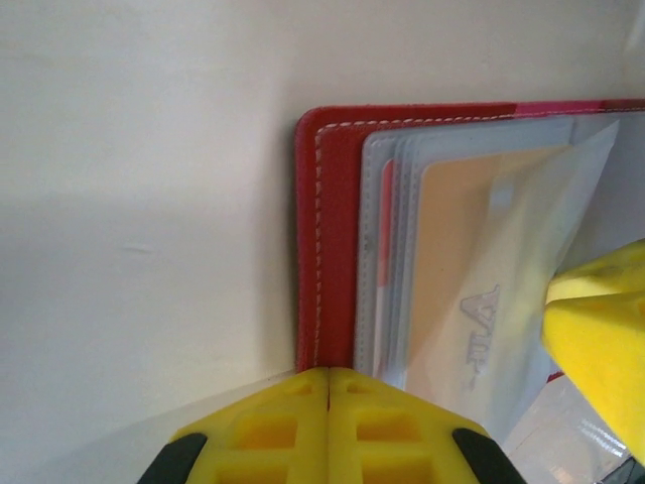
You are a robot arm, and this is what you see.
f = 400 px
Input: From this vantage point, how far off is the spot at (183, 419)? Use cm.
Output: The camera is 8.0 cm from the spot at (183, 419).
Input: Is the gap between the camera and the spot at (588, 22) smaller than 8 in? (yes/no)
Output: yes
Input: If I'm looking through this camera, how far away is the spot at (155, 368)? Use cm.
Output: Its depth is about 7.3 cm.
